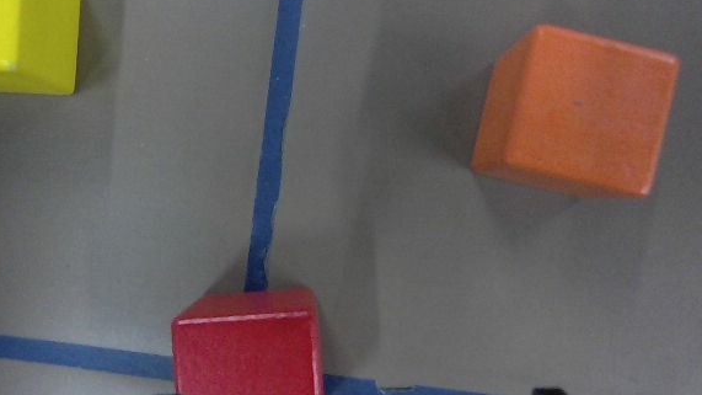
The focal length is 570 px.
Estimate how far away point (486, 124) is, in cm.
22.6
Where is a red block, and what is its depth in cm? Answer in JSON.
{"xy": [247, 346], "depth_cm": 19.2}
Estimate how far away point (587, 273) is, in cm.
23.7
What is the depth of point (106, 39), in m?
0.24
